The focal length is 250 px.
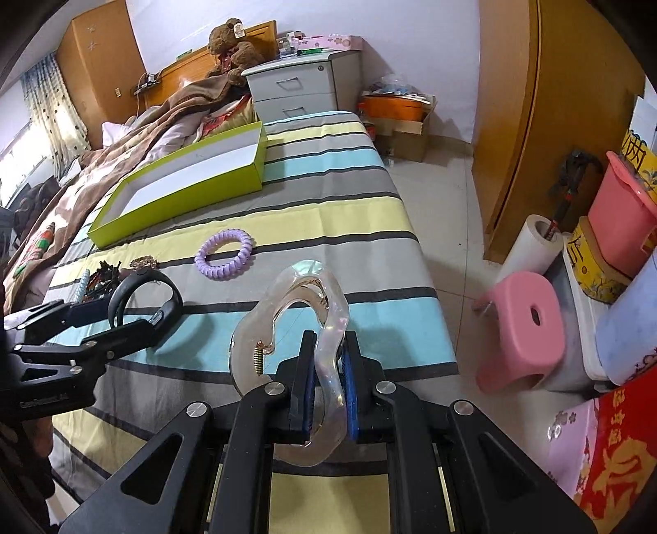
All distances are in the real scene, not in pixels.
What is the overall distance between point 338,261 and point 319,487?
0.146m

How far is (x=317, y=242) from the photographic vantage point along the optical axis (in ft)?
0.637

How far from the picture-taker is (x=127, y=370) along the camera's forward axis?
5.81 inches

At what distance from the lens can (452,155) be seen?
1.157 meters

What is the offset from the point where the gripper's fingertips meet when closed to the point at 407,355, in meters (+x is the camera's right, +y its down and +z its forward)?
(0.044, 0.009, 0.005)

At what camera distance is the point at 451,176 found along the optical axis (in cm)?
104.0

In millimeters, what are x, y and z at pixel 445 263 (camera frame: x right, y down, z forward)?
(391, -42, 768)

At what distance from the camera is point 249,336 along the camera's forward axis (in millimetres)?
97

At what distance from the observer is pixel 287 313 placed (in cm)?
16.2

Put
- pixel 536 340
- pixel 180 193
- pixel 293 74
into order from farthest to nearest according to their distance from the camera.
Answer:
1. pixel 293 74
2. pixel 536 340
3. pixel 180 193

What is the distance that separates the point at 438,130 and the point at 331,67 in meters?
0.736

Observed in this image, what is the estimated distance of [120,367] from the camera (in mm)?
149

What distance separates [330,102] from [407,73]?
1.772 ft

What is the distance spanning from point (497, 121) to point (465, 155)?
677 millimetres

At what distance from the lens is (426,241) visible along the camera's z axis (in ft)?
2.738

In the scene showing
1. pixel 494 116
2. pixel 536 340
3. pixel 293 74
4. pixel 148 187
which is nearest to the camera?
pixel 148 187

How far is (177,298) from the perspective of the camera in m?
0.170

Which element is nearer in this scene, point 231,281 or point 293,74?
point 231,281

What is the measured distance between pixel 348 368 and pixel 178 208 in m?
0.263

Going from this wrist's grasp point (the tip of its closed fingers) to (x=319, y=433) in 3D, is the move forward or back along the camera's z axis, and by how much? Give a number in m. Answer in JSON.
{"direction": "back", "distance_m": 0.045}

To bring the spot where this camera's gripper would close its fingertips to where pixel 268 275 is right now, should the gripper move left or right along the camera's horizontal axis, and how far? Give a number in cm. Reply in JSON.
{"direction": "left", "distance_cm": 4.4}

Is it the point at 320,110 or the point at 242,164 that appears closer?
the point at 242,164

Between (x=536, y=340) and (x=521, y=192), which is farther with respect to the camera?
(x=521, y=192)

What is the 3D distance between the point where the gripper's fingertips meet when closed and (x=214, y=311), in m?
0.094

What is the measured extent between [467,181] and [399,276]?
3.707ft

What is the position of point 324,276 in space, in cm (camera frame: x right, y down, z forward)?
(-0.1, 0.0, 11.2)

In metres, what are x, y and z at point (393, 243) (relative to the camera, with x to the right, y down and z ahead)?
(0.050, -0.024, 0.183)
